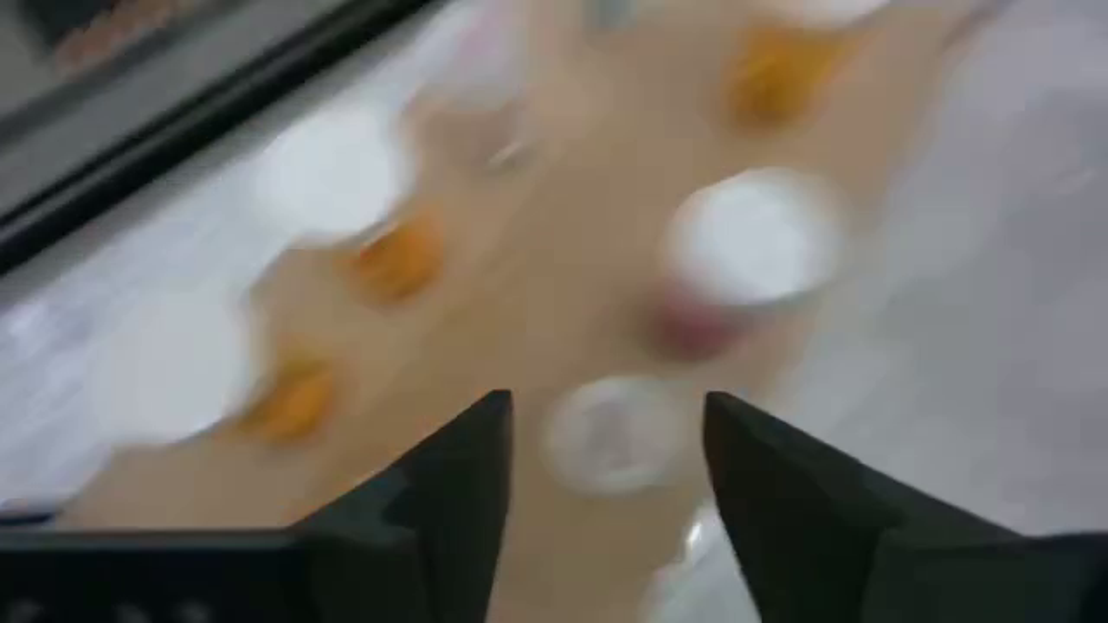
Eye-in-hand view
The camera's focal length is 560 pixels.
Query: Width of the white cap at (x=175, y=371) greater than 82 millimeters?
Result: No
